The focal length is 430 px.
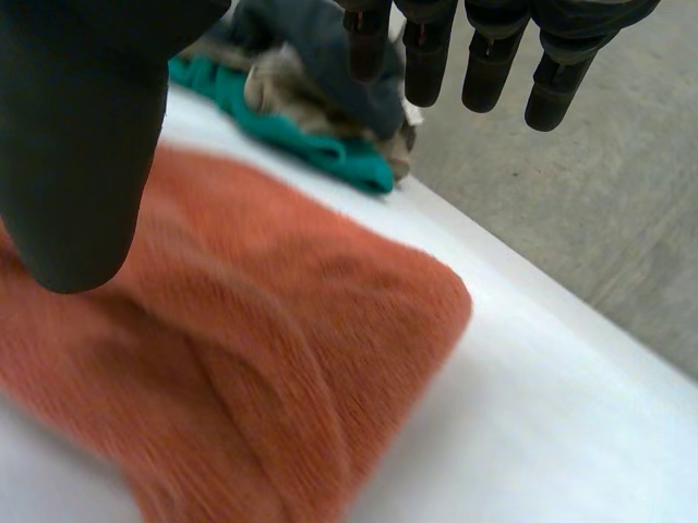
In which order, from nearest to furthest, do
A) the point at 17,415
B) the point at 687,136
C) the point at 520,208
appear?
the point at 17,415 → the point at 687,136 → the point at 520,208

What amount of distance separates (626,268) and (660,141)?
0.563ft

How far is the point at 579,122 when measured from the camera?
0.616 m

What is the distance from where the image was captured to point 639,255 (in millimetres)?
578

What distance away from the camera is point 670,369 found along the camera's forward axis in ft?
1.724

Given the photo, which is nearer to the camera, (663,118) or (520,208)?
(663,118)

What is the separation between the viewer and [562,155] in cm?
63.7

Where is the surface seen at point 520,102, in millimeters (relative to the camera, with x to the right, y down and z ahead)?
(277, -245, 674)

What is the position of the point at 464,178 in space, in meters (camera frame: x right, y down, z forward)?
(0.210, -0.141, 0.758)

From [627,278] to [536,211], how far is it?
15.9 cm

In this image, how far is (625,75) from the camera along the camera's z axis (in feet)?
1.874

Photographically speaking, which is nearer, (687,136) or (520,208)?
(687,136)

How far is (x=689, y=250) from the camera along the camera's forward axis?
1.766ft

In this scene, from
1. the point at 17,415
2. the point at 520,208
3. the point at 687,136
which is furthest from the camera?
the point at 520,208

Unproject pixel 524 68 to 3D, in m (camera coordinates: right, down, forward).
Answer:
(0.278, -0.296, 0.664)

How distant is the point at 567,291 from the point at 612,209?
0.131 metres

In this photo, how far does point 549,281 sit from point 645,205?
0.159 m

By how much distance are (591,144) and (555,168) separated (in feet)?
0.187

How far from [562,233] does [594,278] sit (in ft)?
0.261

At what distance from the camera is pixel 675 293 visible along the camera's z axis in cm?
55.0

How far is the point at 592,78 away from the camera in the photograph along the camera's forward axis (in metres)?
0.596

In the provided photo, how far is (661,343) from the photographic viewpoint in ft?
1.839

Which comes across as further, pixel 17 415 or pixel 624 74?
pixel 624 74
